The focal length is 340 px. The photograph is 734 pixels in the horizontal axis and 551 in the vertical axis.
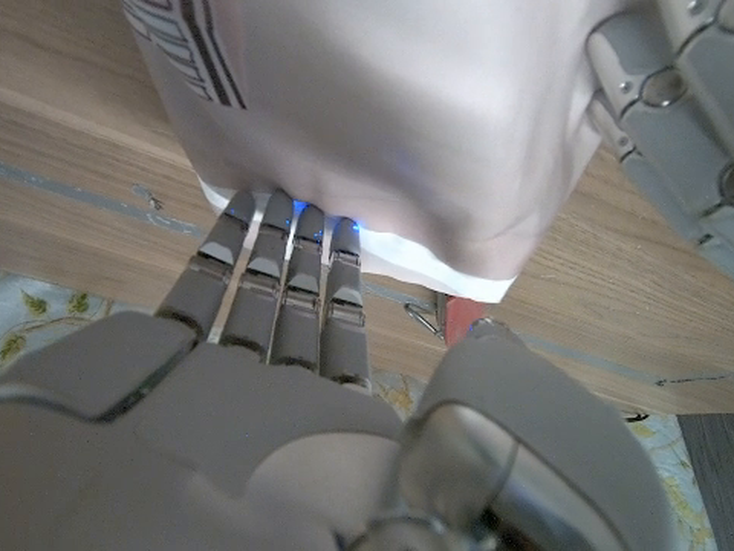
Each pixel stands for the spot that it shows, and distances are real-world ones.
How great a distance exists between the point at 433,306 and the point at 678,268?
171 mm

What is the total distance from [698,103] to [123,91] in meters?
0.216

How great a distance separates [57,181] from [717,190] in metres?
0.336

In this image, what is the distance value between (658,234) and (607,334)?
0.568 feet

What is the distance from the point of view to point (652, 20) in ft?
0.347

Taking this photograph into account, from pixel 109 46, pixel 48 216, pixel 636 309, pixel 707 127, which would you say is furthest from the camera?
pixel 636 309

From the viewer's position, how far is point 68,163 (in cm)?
20.2

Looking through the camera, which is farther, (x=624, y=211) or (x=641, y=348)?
(x=641, y=348)

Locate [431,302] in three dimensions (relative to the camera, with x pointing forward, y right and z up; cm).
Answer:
(33.4, 6.0, -2.4)

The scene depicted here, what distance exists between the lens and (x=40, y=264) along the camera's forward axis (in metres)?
0.349

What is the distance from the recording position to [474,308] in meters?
0.266

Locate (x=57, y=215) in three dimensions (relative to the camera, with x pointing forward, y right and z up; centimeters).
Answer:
(25.5, -25.7, 4.6)

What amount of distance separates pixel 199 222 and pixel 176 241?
1.80 inches

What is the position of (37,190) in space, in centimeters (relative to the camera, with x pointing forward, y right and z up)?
(23.0, -24.8, 5.9)

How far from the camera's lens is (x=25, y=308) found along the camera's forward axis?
39.1 cm

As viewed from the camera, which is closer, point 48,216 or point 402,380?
point 48,216

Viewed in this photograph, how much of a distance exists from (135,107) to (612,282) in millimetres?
329

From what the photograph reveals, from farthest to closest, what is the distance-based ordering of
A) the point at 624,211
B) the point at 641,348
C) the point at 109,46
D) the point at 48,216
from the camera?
1. the point at 641,348
2. the point at 48,216
3. the point at 624,211
4. the point at 109,46

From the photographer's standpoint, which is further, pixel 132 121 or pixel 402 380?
pixel 402 380

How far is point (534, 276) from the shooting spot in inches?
10.89

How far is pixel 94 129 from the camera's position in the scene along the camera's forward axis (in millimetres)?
178

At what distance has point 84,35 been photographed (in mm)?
135

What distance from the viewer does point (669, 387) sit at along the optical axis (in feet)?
1.657
